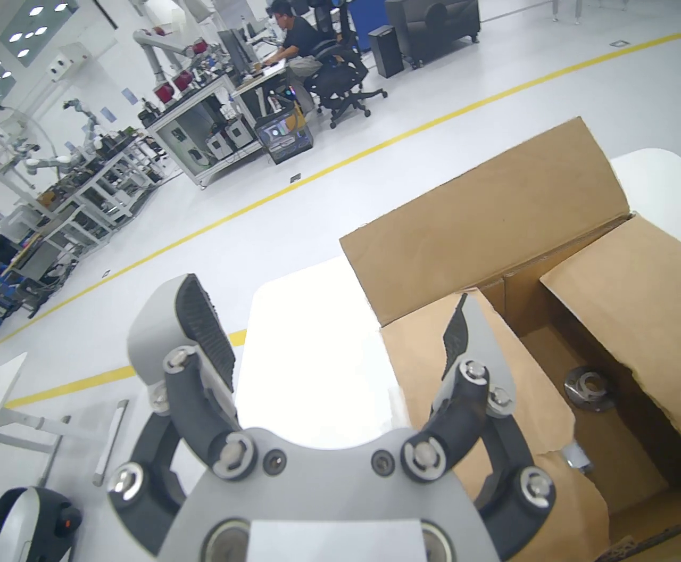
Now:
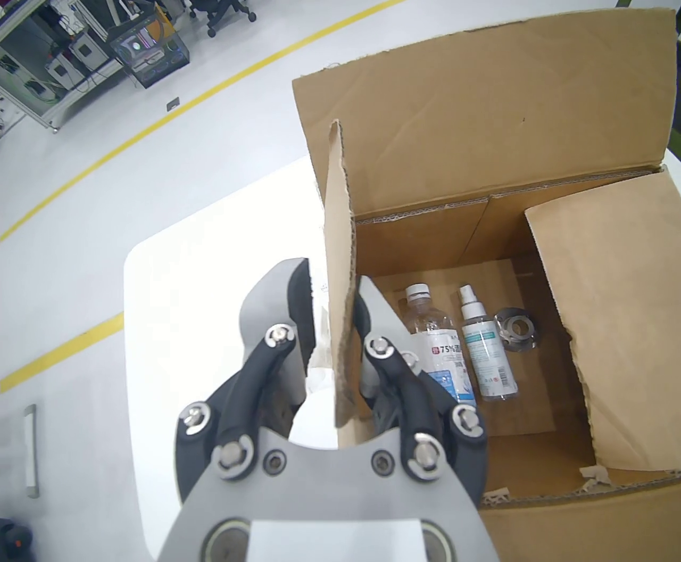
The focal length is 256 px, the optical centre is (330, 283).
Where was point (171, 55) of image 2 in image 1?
[299, 141]
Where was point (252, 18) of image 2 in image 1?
[367, 114]
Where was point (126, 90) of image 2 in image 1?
[261, 165]
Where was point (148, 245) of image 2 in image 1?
[274, 284]
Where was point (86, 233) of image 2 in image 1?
[209, 268]
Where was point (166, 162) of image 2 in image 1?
[282, 221]
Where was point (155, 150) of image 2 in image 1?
[275, 211]
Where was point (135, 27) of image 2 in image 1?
[277, 118]
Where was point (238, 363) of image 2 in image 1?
[337, 398]
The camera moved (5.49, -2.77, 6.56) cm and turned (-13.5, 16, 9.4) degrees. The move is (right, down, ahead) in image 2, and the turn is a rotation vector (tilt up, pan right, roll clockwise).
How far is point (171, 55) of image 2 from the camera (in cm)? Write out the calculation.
In image 1: (299, 141)
Lens distortion: too large to triangulate
Depth ≈ 191.9 cm
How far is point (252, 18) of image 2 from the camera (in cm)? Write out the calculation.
In image 1: (367, 114)
Lens distortion: too large to triangulate
Depth ≈ 195.8 cm
